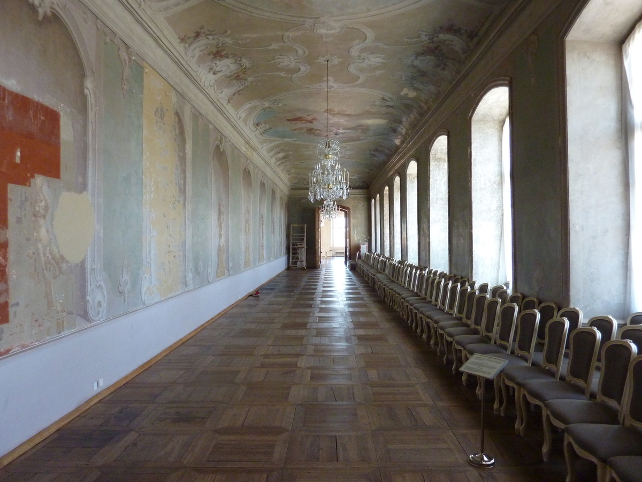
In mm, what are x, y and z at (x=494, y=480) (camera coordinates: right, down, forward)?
(1202, 1663, 2881)

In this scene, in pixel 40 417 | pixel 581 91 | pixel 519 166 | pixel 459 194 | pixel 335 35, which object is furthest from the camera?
pixel 459 194

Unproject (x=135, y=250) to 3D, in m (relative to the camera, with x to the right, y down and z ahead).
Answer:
(-2.40, 0.13, 5.38)

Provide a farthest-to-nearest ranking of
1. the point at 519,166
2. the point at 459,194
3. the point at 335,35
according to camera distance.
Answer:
the point at 459,194 > the point at 335,35 > the point at 519,166

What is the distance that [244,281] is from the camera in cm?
1216

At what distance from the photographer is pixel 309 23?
6637 millimetres

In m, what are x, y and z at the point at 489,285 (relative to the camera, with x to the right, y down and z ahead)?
(3.09, 0.82, 7.63)

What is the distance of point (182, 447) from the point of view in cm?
336

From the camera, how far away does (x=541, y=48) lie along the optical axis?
5203 mm

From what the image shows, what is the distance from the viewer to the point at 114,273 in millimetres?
4844

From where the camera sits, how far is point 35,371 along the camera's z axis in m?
3.49

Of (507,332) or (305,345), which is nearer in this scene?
(507,332)

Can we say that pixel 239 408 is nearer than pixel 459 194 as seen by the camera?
Yes

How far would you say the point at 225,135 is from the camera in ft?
33.1

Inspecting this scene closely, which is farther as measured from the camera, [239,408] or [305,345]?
[305,345]

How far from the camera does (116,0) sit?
4.96m

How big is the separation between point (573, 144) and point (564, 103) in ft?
1.61

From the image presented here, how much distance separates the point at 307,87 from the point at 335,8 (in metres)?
3.54

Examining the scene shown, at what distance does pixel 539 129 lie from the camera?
5316 millimetres

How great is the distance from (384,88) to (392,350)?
6.23 metres

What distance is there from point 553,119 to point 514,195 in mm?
1386

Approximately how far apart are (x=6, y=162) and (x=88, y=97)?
143cm

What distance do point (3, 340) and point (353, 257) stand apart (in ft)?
71.9
